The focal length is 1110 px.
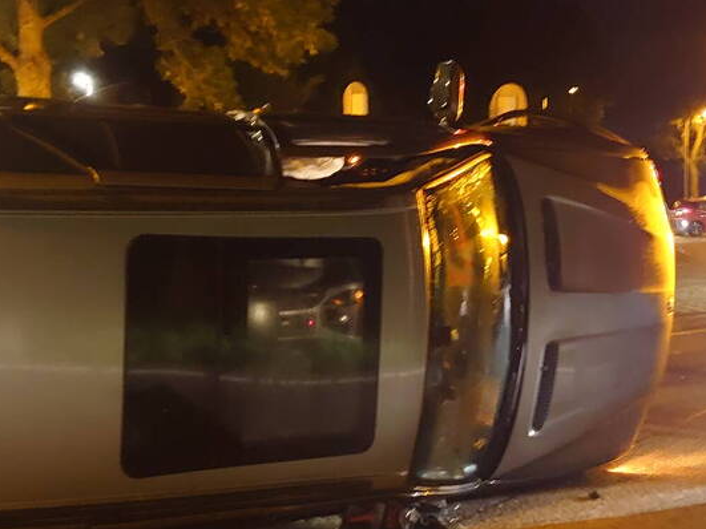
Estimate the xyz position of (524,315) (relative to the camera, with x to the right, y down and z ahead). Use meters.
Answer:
(0.72, 0.22, 4.68)

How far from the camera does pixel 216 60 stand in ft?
48.4

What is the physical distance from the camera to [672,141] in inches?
2254

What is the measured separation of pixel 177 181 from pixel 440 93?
218cm

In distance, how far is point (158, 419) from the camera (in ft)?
13.4

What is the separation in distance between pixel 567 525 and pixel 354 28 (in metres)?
36.2

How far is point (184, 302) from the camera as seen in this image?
13.3 ft

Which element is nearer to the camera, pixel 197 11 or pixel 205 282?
pixel 205 282

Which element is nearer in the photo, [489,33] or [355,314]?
[355,314]

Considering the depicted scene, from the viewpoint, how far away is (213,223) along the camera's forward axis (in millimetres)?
4044

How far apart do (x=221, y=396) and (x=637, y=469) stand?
2.83m

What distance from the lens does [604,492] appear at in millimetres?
5575

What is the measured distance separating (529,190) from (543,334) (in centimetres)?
62

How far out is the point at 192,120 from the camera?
4410mm

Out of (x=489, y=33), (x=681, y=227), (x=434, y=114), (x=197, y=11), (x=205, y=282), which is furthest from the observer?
(x=489, y=33)

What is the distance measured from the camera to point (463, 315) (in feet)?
15.1

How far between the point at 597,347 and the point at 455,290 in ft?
2.76

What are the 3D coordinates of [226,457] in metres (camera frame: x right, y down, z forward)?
(-0.49, 0.74, 4.26)

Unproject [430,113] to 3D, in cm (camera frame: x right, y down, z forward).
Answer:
(42, -81, 600)

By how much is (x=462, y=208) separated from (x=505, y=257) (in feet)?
0.93

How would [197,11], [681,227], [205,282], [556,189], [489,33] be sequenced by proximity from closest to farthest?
[205,282] < [556,189] < [197,11] < [681,227] < [489,33]

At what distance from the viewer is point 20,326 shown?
12.4 feet

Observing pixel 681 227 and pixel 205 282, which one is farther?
pixel 681 227
